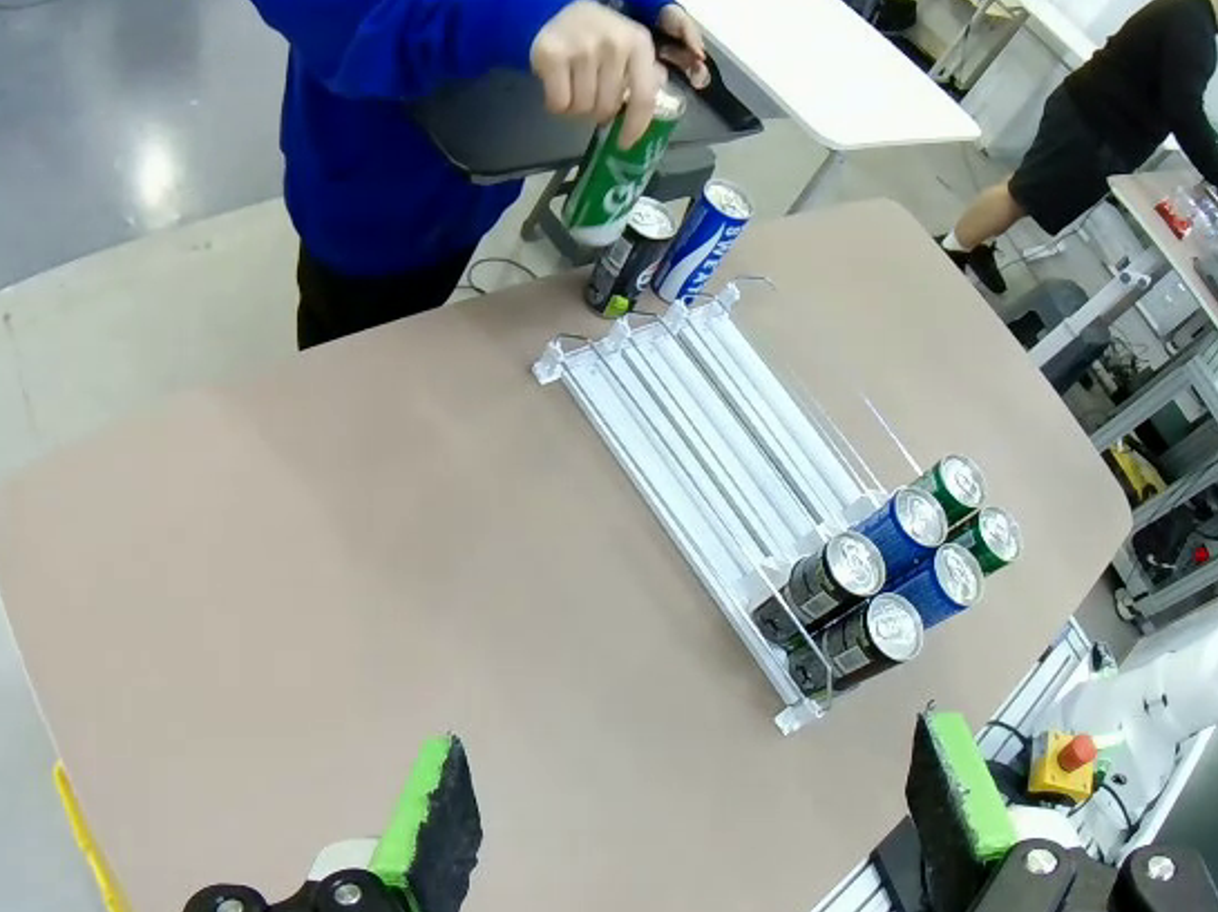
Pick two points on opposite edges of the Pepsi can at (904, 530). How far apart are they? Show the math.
Physical span ≈ 5.2 cm
Edge pixels: (883, 506), (927, 556)
Span in the image = √((927 - 883)² + (556 - 506)²) = 67 px
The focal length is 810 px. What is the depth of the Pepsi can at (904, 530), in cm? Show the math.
Distance = focal length · physical span / span in the image = 810 · 5.2 / 67 = 62.9 cm
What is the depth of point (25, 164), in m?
1.520
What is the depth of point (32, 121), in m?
1.577
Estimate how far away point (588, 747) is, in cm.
56.9
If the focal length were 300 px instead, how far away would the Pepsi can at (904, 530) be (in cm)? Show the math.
Distance = focal length · physical span / span in the image = 300 · 5.2 / 67 = 23.3 cm
